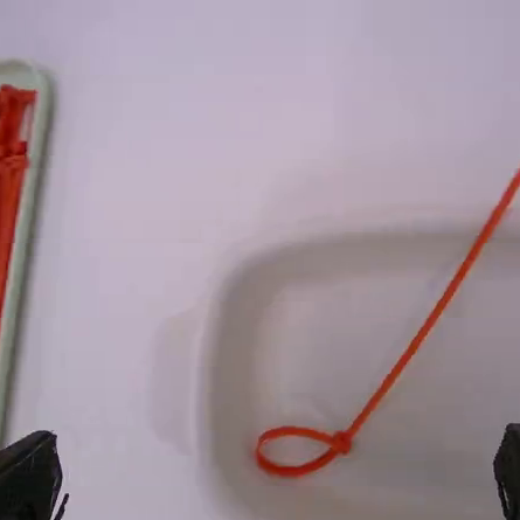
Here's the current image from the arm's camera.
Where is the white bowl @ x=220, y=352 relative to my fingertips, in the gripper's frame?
2.8 cm to the left, 4.8 cm down, 10.8 cm forward
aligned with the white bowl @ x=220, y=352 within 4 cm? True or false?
false
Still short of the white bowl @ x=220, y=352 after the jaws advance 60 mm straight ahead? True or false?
true
